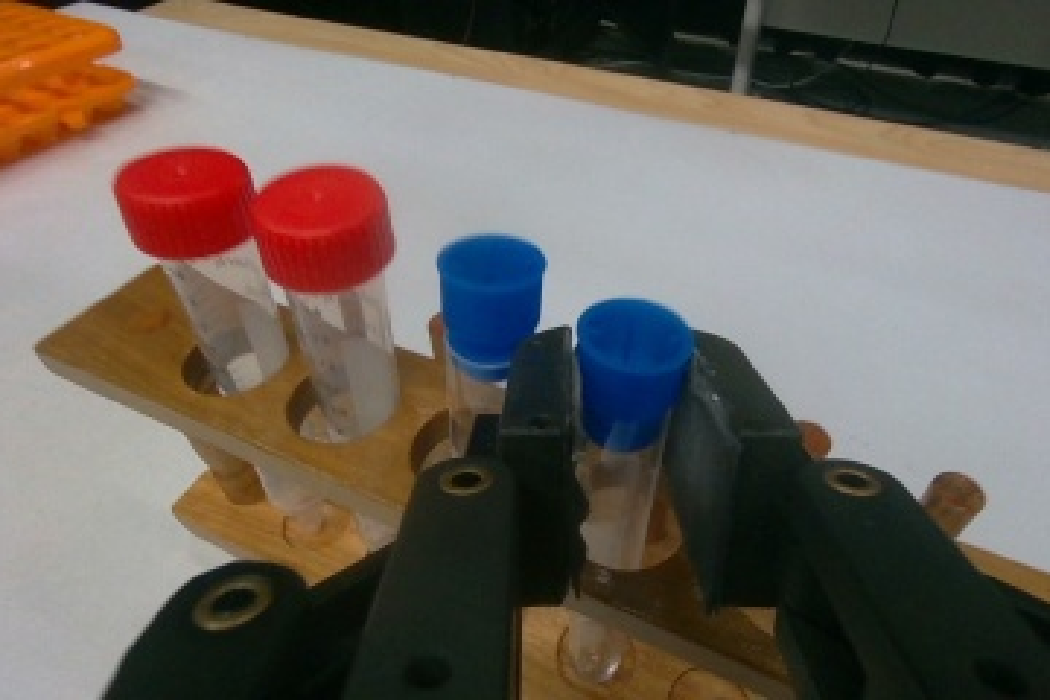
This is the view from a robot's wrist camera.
- the blue cap near x=634, y=339 major axis length: 0.8 in
- width of the blue cap near x=634, y=339: 0.5 in
